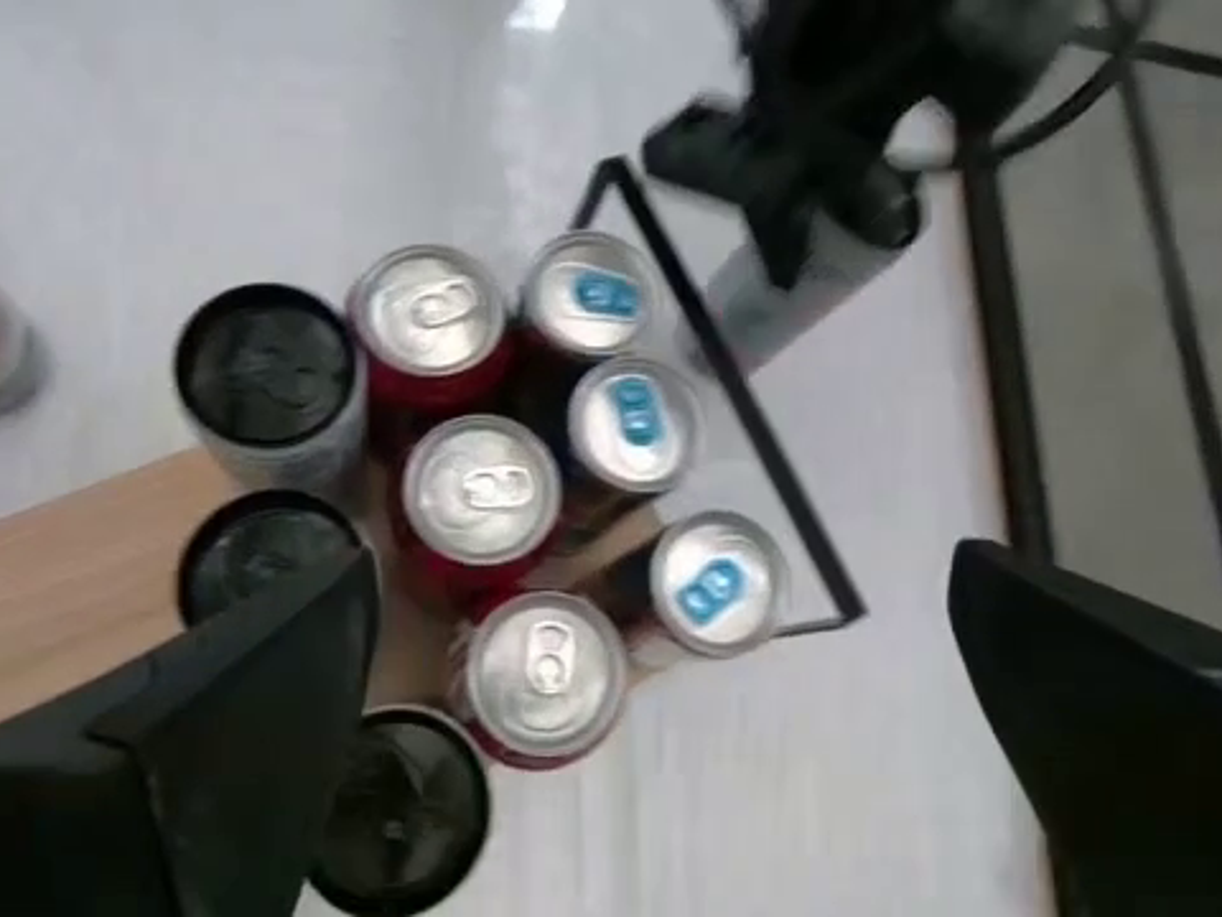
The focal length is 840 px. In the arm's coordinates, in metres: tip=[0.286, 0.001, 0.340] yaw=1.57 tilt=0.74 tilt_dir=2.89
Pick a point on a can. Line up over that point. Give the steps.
Can: at (538, 663)
Spot straight below the gripper: (494, 699)
Gap right in the picture ≈ 0.015 m
Gap up in the picture ≈ 0.012 m
Picture right, in the arm's axes = (cos(yaw), sin(yaw)) = (cos(1.57), sin(1.57)) = (0.001, 1.000)
Picture up, in the arm's axes = (-sin(yaw), cos(yaw)) = (-1.000, 0.001)
Move = gap right × picture right + gap up × picture up = 0.015 × (0.001, 1.000) + 0.012 × (-1.000, 0.001) = (-0.012, 0.015) m
Goal = tip + move = (0.286, 0.001) + (-0.012, 0.015) = (0.274, 0.016) m
Length of the move = √((-0.012)² + 0.015²) = 0.019 m
Lined up before moving (within 0.02 m)? 0.019 < 0.02, so yes
